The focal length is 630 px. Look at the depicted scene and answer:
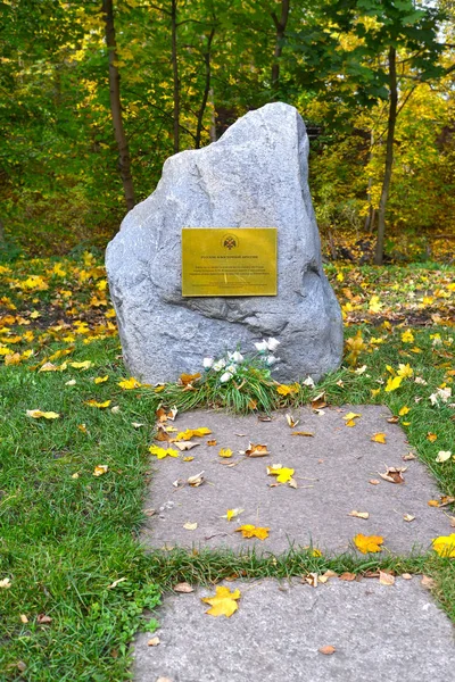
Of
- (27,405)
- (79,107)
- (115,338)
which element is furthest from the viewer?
(79,107)

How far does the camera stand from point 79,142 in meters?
11.0

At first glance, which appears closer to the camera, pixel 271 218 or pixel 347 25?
pixel 271 218

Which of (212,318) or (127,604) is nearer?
(127,604)

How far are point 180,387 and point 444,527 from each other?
6.70 feet

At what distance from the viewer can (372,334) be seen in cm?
593

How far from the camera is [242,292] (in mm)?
4410

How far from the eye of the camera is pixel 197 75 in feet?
34.4

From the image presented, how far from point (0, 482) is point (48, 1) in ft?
25.7

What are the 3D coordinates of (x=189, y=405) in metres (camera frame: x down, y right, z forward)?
(0.42, -0.25, 4.17)

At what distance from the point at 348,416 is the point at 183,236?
164 cm

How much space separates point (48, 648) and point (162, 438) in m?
1.72

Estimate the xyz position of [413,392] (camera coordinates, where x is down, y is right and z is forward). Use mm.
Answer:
(356, 1278, 4352)

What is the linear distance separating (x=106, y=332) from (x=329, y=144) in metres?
13.1

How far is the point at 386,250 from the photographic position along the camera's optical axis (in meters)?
15.7

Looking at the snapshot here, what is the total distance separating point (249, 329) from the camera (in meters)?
4.47

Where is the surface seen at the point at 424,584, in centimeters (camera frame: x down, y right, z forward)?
(95, 77, 247)

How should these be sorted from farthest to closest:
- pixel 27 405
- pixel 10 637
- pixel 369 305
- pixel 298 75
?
pixel 298 75, pixel 369 305, pixel 27 405, pixel 10 637

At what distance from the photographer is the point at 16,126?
9.71 metres

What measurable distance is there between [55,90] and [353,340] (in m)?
9.51

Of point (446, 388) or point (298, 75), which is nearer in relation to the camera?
point (446, 388)

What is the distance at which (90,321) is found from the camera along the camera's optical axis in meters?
6.68

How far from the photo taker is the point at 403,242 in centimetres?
1673
